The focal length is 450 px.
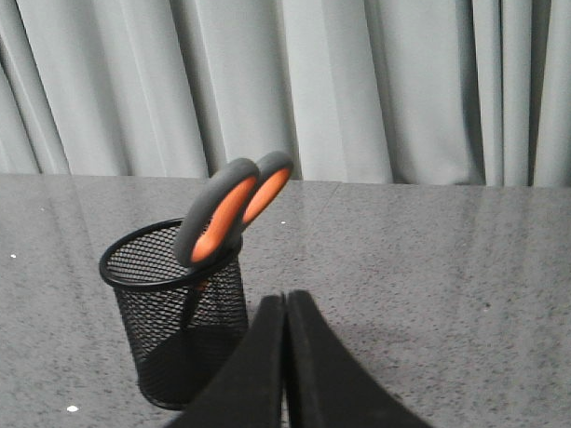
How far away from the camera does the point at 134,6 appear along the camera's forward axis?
0.617 metres

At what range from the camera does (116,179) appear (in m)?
0.743

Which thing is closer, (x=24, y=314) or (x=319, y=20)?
(x=24, y=314)

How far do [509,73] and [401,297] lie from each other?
327 millimetres

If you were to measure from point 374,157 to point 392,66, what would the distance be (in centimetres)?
12.1

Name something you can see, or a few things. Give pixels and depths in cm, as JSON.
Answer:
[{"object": "pale curtain", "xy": [359, 84], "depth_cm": 58.5}, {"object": "scissors", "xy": [230, 207], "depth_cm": 21.5}, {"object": "bucket", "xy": [176, 316], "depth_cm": 26.0}, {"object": "grey speckled table", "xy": [433, 296], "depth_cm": 37.5}]

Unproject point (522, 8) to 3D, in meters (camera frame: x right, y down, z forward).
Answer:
(0.260, -0.226, 0.499)

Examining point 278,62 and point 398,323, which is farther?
point 278,62

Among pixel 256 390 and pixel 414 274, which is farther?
pixel 414 274

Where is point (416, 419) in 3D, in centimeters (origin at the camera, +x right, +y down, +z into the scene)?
(1.8, 2.8, 6.4)

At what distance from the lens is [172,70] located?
662 millimetres

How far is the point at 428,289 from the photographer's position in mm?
384

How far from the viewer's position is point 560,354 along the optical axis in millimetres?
303

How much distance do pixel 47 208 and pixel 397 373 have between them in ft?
1.796

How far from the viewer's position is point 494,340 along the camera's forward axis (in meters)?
0.322

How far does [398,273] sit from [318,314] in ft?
1.072

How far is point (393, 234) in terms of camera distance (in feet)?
1.575

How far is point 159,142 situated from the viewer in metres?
0.713
